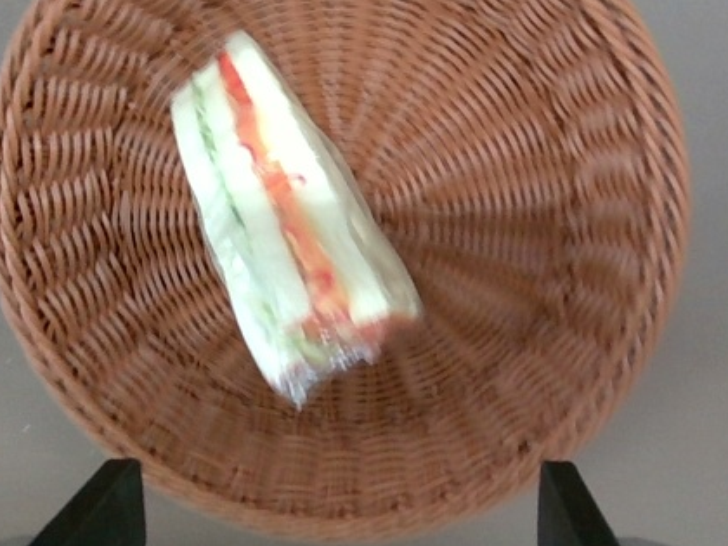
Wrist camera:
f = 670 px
I'm wondering how far the sandwich at [292, 221] is from the point at [612, 442]. -> approx 9.0 inches
Ranking the round reddish-brown basket at [565, 91] and the sandwich at [292, 221] by distance from the camera, which comes out farther? -> The round reddish-brown basket is farther.
What is the direct line distance between the round reddish-brown basket at [565, 91] and the point at [721, 127]? -> Best guess: 3.5 inches.
Where along the depth axis is the point at [612, 442], counting from the camera? -> Its depth is about 14.0 inches.
From where this photo was taken, how far away is the point at [435, 146]? -> Roughly 12.2 inches from the viewpoint.
What's the range from the camera to the point at [721, 127]? -> Close to 12.5 inches.
How far into the scene is the point at [446, 326], counting from the camera? -> The point at [446, 326] sits about 13.1 inches away.
